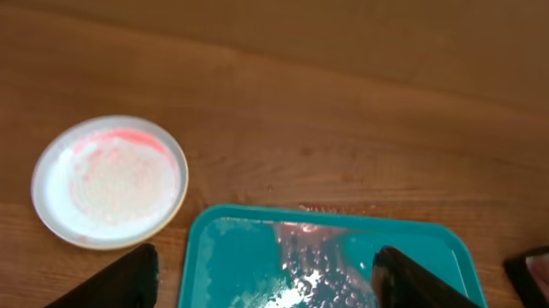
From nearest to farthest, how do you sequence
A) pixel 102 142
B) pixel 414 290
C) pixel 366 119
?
1. pixel 414 290
2. pixel 102 142
3. pixel 366 119

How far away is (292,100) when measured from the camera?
60.3 cm

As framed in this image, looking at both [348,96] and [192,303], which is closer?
[192,303]

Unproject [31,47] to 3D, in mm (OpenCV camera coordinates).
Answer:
(-409, -179, 534)

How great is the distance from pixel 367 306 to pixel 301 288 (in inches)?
3.56

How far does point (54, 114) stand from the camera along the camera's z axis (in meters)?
0.479

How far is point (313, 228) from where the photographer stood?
0.476 meters

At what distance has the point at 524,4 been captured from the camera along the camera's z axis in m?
0.552

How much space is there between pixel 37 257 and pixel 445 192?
1.980ft

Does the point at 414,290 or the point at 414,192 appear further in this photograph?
the point at 414,192

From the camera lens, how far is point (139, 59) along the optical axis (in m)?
0.573

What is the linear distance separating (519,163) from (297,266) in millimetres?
512

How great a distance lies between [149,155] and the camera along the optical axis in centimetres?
46.5

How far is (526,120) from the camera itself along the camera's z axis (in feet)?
2.389

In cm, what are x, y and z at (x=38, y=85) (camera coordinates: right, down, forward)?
(-37.0, -10.8, 50.0)

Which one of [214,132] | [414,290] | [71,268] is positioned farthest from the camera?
[214,132]

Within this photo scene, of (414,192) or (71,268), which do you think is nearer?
(71,268)

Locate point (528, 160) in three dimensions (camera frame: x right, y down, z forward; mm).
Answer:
(506, 12, 660)

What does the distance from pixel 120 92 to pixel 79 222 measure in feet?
0.733

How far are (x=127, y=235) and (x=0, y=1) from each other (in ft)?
1.701

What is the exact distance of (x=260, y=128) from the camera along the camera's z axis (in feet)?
1.812

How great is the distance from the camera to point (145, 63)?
0.571 m

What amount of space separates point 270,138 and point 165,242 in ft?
0.753
